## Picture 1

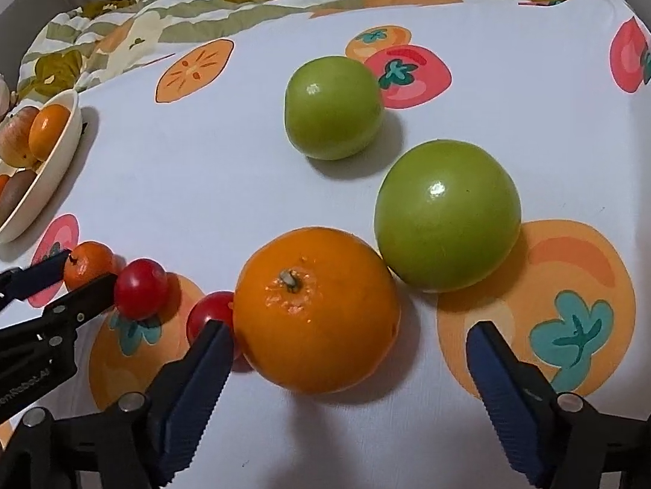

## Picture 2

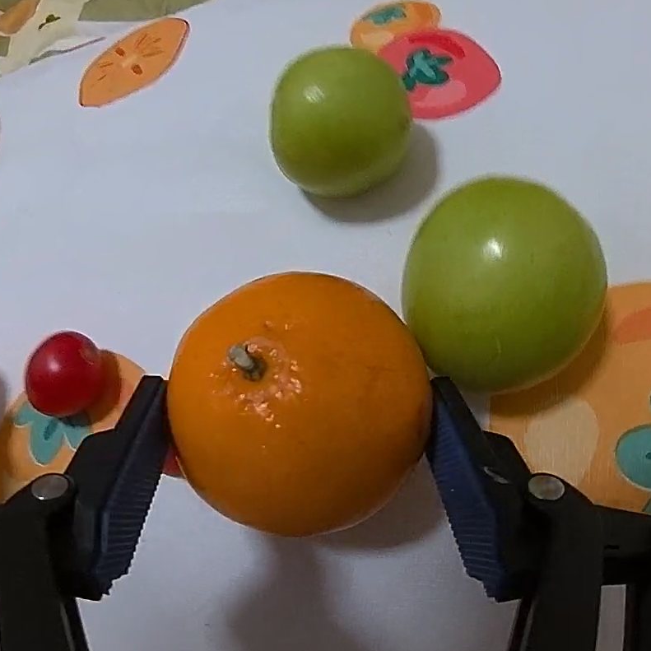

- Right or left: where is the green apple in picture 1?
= right
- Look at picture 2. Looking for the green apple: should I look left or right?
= right
